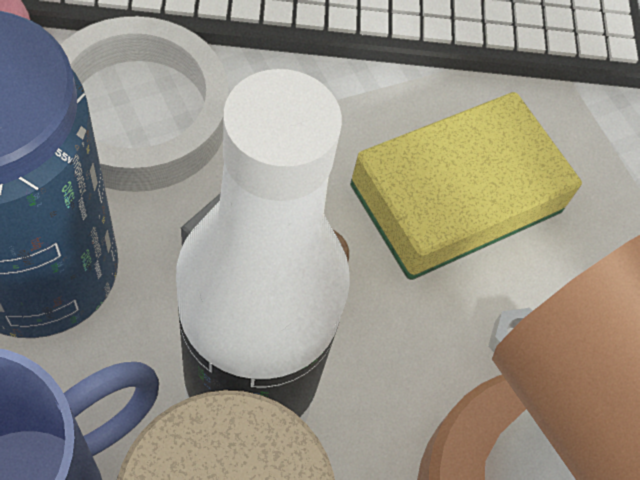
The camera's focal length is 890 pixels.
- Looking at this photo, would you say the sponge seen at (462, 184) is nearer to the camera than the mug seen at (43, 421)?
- Nope
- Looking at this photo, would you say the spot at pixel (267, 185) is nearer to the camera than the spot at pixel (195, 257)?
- Yep
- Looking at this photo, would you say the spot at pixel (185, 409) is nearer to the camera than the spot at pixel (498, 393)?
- Yep
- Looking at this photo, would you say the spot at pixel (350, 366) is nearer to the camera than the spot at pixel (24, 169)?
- Nope
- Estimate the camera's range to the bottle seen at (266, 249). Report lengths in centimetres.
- 25.8 cm
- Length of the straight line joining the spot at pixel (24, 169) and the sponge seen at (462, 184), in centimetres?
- 23.2 cm
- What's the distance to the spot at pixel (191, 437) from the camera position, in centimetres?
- 27.5 cm
